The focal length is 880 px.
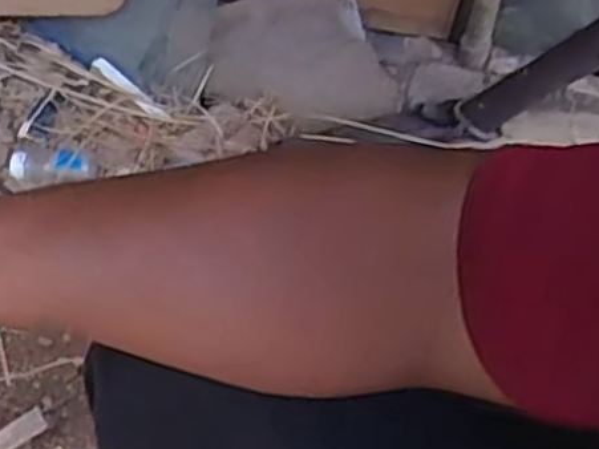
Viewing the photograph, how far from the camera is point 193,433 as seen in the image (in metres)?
0.443

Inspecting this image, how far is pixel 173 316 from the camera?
371mm

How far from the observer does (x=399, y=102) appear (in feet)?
3.520

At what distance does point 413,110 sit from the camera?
106.1cm

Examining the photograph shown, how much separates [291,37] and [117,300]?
0.671 meters

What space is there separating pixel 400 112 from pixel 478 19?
13.8cm

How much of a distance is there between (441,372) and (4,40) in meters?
0.800

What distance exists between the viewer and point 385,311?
0.386 m

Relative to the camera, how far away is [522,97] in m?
1.025

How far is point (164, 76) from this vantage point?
3.364 feet

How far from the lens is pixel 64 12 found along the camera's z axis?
3.257ft

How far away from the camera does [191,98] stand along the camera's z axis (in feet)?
3.342

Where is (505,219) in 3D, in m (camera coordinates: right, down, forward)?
(0.076, -0.003, 0.361)

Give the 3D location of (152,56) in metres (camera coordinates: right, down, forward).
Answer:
(-0.175, -0.200, 1.023)

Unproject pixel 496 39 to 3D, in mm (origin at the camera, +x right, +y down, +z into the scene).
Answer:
(228, -223, 1094)
